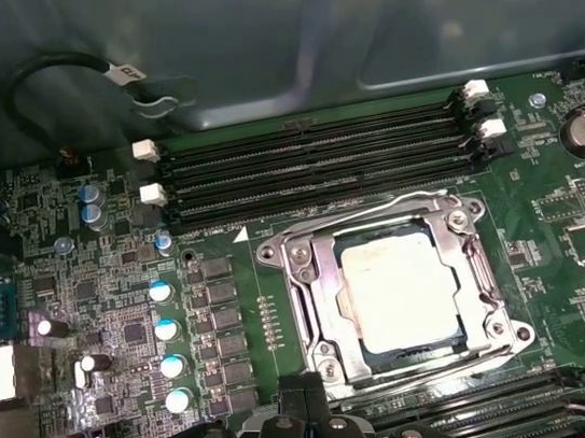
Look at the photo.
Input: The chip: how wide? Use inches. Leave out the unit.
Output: 1.8
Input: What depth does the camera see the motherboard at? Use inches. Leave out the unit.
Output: 6.8
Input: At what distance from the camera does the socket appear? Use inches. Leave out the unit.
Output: 6.5
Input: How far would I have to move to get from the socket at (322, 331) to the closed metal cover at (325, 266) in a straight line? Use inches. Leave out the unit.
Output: 1.0
